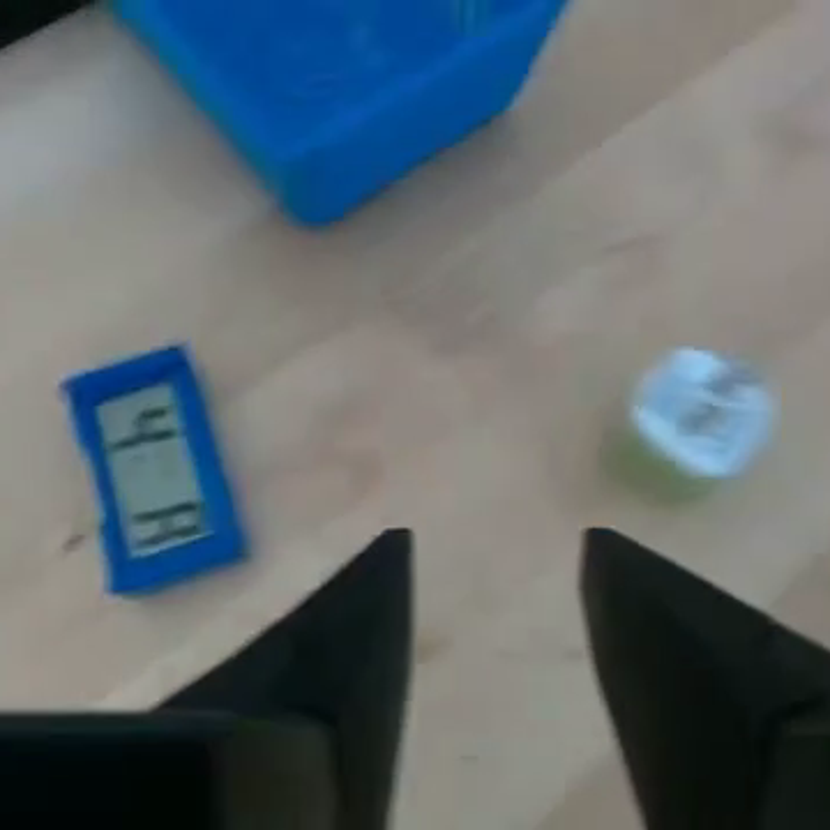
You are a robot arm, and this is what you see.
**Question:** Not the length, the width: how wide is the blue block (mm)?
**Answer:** 35

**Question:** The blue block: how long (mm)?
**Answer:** 65

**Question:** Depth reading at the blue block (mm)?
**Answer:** 207

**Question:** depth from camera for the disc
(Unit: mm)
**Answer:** 184

